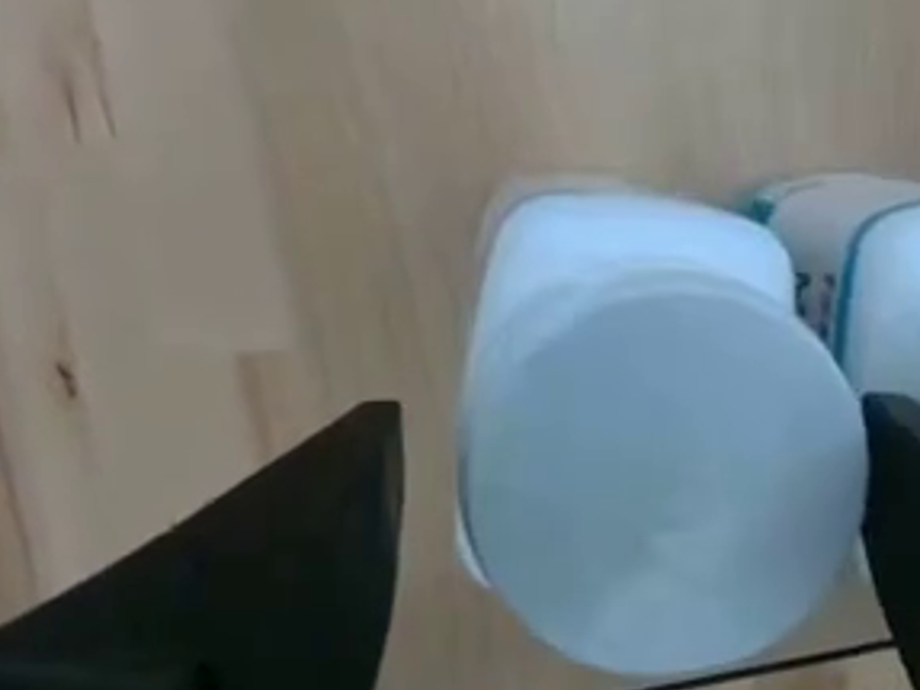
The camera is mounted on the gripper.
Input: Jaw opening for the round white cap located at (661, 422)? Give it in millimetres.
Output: Around 38 millimetres.
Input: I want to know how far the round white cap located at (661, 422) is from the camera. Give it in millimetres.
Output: Around 95 millimetres.
